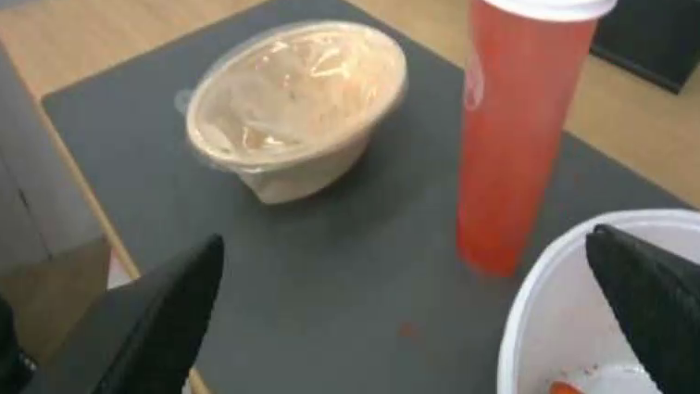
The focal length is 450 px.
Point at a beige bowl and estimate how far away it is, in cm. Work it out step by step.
Pixel: (284, 113)
Opposite edges: (233, 50), (364, 147)
Size in the image = sqrt((364 - 233)^2 + (147 - 50)^2) = 163 px
Actual size: about 15.1 cm
Depth = focal length * actual size / size in the image = 450 * 15.1 / 163 = 41.7 cm
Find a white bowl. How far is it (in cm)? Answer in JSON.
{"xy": [562, 331], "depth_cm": 27.6}
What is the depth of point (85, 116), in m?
0.503
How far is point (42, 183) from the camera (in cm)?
131.3
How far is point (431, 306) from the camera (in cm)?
36.1
